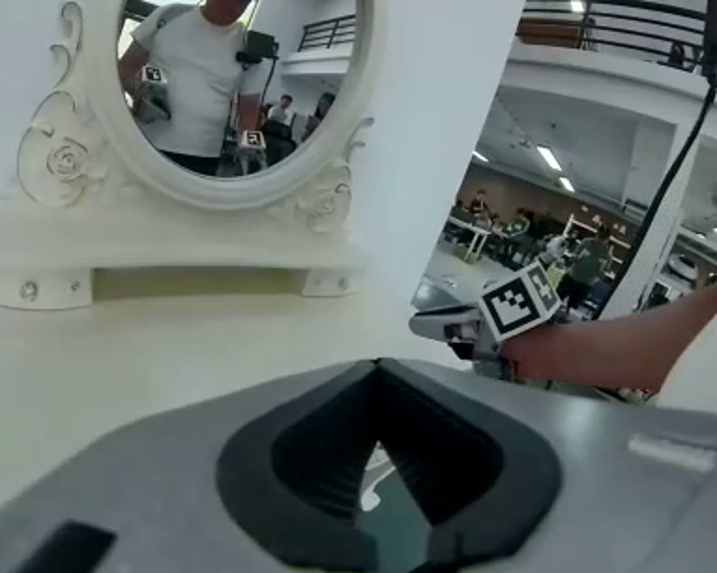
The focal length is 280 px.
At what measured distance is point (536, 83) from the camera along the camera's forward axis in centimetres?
228.0

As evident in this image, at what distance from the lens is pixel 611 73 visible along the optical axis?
1732 millimetres

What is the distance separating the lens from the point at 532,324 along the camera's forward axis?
29.5cm

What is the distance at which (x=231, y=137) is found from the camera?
480 mm

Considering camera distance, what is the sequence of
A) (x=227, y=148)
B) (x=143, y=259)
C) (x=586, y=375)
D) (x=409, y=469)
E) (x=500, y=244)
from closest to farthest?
(x=409, y=469)
(x=586, y=375)
(x=143, y=259)
(x=227, y=148)
(x=500, y=244)

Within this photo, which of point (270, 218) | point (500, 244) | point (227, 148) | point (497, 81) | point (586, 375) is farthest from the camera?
point (500, 244)

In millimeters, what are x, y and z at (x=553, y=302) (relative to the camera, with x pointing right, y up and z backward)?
(235, -27, -308)

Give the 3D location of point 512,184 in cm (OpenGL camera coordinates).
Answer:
(295.0, 186.0, -472.9)

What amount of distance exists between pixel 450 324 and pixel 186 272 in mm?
502

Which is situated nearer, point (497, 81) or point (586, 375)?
point (586, 375)

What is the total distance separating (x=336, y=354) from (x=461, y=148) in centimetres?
90.2

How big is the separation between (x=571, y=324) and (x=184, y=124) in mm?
672

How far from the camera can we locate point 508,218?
189.96 inches

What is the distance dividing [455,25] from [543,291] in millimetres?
844

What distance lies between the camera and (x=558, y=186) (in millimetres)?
4489

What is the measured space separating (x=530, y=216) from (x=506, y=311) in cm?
553.5

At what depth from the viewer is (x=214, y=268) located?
586mm

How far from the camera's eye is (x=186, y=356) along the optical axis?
37.9cm

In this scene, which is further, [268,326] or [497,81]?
[497,81]

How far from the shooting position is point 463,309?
387mm

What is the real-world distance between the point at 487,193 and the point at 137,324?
5.580 meters

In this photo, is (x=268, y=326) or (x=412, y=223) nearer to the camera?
(x=268, y=326)

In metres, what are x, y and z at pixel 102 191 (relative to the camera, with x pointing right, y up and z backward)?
(-0.429, 0.136, -0.358)
